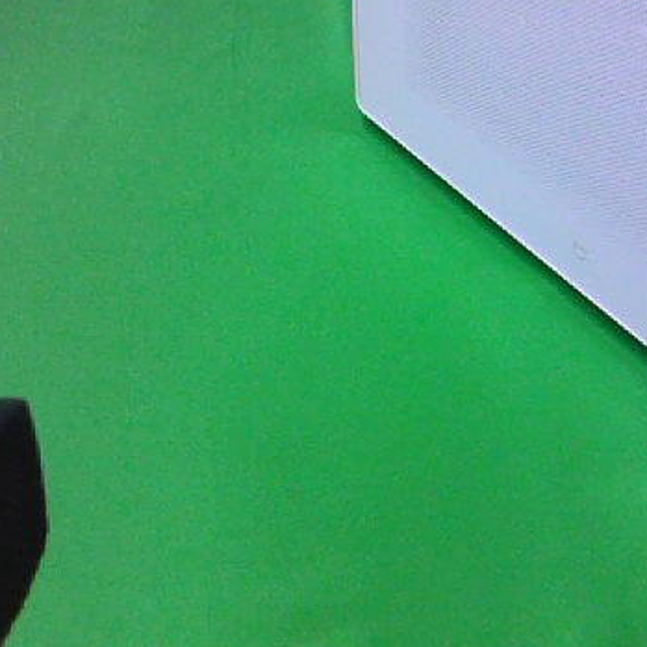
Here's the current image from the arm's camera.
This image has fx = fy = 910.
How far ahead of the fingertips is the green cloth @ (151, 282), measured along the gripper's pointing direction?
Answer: 33.2 cm in the pointing direction.
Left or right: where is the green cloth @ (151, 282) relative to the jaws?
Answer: Looks like left.
